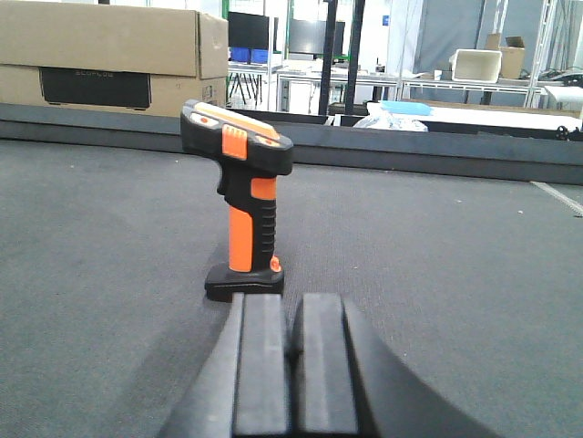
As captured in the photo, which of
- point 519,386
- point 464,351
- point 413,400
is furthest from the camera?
point 464,351

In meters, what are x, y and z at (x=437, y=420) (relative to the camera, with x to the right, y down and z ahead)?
(0.023, 0.033, 0.071)

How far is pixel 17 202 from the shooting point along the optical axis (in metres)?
0.660

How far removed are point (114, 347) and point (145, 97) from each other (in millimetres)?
739

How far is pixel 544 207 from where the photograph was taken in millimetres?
744

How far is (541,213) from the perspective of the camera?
71.9 cm

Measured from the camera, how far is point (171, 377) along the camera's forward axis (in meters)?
0.335

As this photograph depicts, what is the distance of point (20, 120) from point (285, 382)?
1.118 m

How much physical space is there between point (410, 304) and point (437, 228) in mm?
222

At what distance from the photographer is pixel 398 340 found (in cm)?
39.0

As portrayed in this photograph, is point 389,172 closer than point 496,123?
Yes

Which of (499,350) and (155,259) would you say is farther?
(155,259)

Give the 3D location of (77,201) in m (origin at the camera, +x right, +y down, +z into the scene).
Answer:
(-0.316, -0.006, 0.677)

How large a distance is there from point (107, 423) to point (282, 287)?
7.82 inches

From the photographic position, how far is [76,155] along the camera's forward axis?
36.28 inches

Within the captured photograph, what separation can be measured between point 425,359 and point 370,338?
11.84 inches

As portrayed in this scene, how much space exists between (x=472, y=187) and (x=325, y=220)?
0.349 meters

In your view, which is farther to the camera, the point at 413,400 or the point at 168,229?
the point at 168,229

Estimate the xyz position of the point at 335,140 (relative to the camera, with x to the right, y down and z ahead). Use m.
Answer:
(0.092, -0.133, 0.932)

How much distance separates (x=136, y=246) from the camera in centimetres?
54.0

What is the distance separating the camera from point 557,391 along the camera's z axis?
13.33 inches

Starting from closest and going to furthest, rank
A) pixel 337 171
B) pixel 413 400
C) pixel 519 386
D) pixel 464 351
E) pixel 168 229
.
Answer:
pixel 413 400 < pixel 519 386 < pixel 464 351 < pixel 168 229 < pixel 337 171

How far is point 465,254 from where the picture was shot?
1.846 ft
